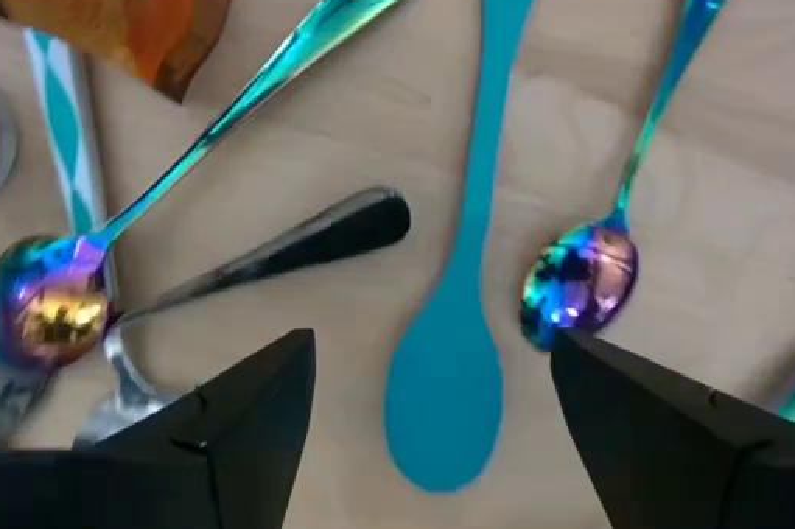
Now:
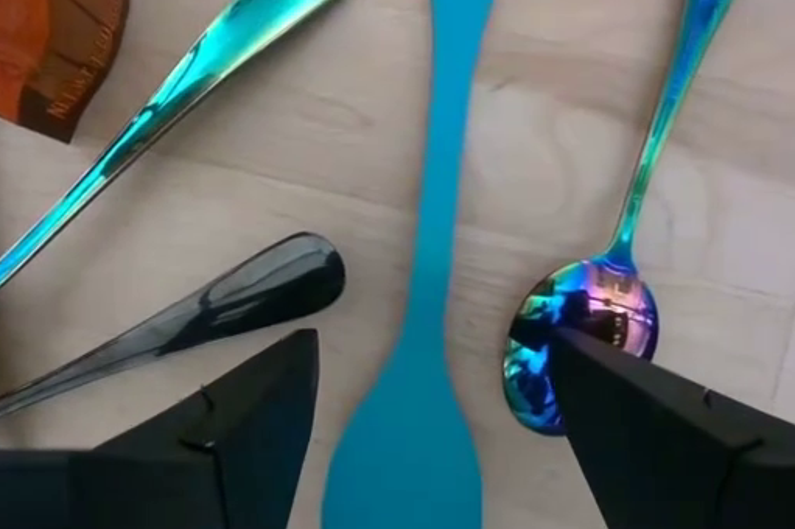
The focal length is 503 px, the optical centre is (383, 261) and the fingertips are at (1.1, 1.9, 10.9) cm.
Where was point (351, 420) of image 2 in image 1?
[402, 339]
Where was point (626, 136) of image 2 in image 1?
[624, 121]
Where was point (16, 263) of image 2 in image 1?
[149, 202]
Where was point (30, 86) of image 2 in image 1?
[166, 59]
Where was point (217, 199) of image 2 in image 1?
[301, 157]
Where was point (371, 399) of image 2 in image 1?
[419, 320]
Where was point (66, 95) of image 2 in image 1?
[185, 67]
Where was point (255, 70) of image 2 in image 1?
[336, 54]
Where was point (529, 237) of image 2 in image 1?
[547, 197]
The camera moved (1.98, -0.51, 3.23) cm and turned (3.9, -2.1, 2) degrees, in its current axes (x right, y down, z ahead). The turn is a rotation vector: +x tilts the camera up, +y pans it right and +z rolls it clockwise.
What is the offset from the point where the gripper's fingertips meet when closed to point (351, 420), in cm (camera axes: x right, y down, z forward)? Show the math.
Same point in image 1: (402, 339)
Lens distortion: small
With the camera's turn undone = (402, 339) rotated by (-3.9, 2.1, -2) degrees = (424, 374)
Parallax in x = 424 − 351 = 73 px
Pixels from centre = 424 − 383 = 41 px
Depth = (focal length × move right − pixels from centre × move ahead) / parallax = (503 × 1.98 − 41 × 3.23) / 73 = (995.94 − 132.43) / 73 = 863.51 / 73 = 11.8 cm
Right of the camera = (x − centre x) × depth / focal length = (351 − 383) × 11.8 / 503 = -0.8 cm
Down from the camera = (y − centre y) × depth / focal length = (420 − 261) × 11.8 / 503 = 3.7 cm
From the fingertips = (right, down, depth) − fingertips = (-0.8, 3.7, 11.8) − (1.1, 1.9, 10.9) = (-1.9, 1.8, 0.9) cm
Would closing now pinch that exact spot? no
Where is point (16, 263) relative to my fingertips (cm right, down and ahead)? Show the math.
Same point in image 1: (149, 202)
Lens distortion: small
With the camera's turn undone = (149, 202) rotated by (-3.9, 2.1, -2) degrees = (171, 245)
Parallax in x = 171 − 16 = 155 px
Pixels from centre = 171 − 383 = -212 px
Depth = (focal length × move right − pixels from centre × move ahead) / parallax = (503 × 1.98 − (-212) × 3.23) / 155 = (995.94 − (-684.76)) / 155 = 1680.7 / 155 = 10.8 cm
Right of the camera = (x − centre x) × depth / focal length = (16 − 383) × 10.8 / 503 = -7.9 cm
Down from the camera = (y − centre y) × depth / focal length = (263 − 261) × 10.8 / 503 = 0.0 cm
From the fingertips = (right, down, depth) − fingertips = (-7.9, 0.0, 10.8) − (1.1, 1.9, 10.9) = (-9.0, -1.9, -0.1) cm
Would closing now pinch that exact spot? no
